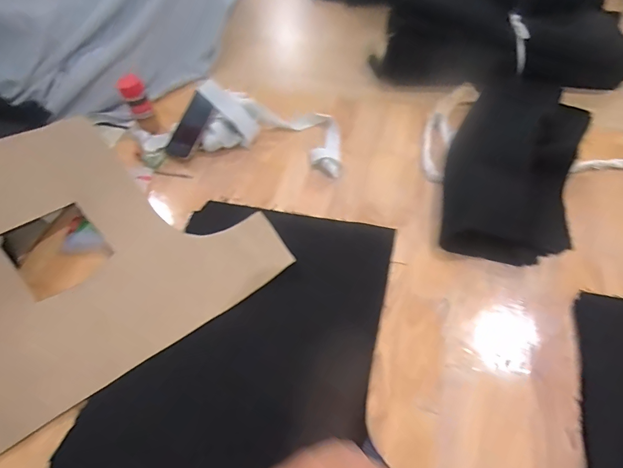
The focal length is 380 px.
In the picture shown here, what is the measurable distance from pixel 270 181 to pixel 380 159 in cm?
19.8

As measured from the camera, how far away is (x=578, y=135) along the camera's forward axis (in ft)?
2.152

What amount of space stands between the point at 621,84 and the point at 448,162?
440 mm

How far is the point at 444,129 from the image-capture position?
68.9 cm

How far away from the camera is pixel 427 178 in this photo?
0.635 metres

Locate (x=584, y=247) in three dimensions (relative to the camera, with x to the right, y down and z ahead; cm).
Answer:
(39.5, 1.9, 54.8)

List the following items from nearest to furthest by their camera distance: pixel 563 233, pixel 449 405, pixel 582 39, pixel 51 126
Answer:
pixel 449 405
pixel 563 233
pixel 51 126
pixel 582 39

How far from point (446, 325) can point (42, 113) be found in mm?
790

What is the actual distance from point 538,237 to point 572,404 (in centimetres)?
22.2

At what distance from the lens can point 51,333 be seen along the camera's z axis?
0.535 metres

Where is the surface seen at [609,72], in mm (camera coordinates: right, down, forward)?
(571, -309, 728)

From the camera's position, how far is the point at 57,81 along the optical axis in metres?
0.739

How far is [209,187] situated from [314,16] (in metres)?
0.574

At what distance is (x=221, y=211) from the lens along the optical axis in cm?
63.1

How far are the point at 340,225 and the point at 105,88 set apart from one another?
56.3 centimetres

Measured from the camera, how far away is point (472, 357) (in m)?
0.471

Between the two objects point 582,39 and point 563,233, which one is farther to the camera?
point 582,39

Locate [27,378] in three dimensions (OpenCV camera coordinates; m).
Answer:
(-0.391, 0.198, 0.514)

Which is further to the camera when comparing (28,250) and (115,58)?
(115,58)

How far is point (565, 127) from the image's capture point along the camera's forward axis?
63.8cm

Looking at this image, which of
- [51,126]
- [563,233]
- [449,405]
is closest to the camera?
[449,405]

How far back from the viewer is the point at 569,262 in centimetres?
53.5

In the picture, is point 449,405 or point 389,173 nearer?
point 449,405
